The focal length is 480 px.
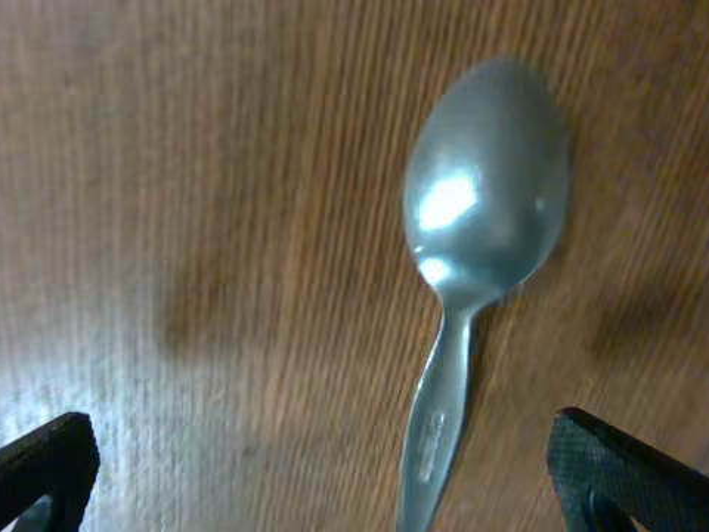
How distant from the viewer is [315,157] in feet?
0.312

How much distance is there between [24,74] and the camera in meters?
0.088

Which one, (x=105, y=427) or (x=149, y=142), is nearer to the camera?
(x=149, y=142)

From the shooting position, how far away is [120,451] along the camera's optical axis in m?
0.117

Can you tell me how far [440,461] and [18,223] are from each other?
0.364 feet

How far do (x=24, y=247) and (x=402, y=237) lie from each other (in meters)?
0.081

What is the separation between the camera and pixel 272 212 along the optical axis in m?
0.098

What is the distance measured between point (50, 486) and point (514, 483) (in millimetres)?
105

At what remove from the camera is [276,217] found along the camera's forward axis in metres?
0.099

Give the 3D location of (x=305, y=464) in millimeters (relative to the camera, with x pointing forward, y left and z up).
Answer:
(120, 13, -50)

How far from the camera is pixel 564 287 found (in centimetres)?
10.7

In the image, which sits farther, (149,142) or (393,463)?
(393,463)

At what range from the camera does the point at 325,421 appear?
0.116 meters

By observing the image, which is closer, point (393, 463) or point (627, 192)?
point (627, 192)

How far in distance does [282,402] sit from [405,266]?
4.4 cm

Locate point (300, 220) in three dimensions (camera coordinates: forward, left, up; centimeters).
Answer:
(9.9, 1.1, 0.9)

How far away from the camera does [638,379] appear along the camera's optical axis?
0.378 feet

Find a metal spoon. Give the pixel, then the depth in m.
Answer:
(486, 164), 0.094 m
